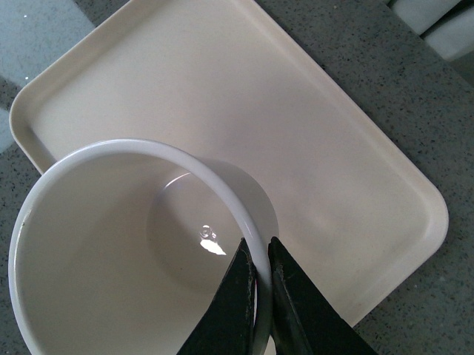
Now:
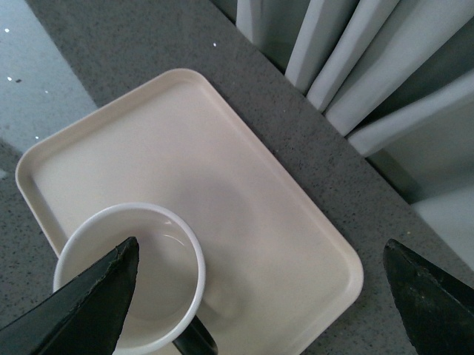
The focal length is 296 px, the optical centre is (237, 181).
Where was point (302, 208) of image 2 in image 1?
[364, 138]
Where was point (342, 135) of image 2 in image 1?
[417, 34]
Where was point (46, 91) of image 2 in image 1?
[25, 15]
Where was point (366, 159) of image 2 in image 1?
[451, 64]
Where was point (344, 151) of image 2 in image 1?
[420, 57]
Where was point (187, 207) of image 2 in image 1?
[219, 149]
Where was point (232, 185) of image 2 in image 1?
[273, 115]
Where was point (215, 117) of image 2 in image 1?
[243, 26]
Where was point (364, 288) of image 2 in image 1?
[447, 234]
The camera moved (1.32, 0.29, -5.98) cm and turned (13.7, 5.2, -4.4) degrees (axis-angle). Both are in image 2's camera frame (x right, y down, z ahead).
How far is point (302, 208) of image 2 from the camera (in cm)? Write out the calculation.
Same point in image 1: (364, 138)
Lens distortion: small
Without the rotation = (364, 138) rotated by (-13.7, -5.2, 4.4) degrees = (333, 218)
Disparity in x = 333 − 302 = 31 px
Pixels from centre = 333 − 237 = 96 px
Depth = (focal length × move right − pixels from centre × move ahead) ÷ disparity = (296 × 1.32 − 96 × (-5.98)) ÷ 31 = (390.72 − (-574.08)) ÷ 31 = 964.8 ÷ 31 = 31.1 cm
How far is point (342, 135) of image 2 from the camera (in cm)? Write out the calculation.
Same point in image 1: (417, 34)
Lens distortion: small
Without the rotation = (417, 34) rotated by (-13.7, -5.2, 4.4) degrees = (377, 130)
Disparity in x = 377 − 342 = 35 px
Pixels from centre = 377 − 237 = 140 px
Depth = (focal length × move right − pixels from centre × move ahead) ÷ disparity = (296 × 1.32 − 140 × (-5.98)) ÷ 35 = (390.72 − (-837.2)) ÷ 35 = 1227.92 ÷ 35 = 35.1 cm
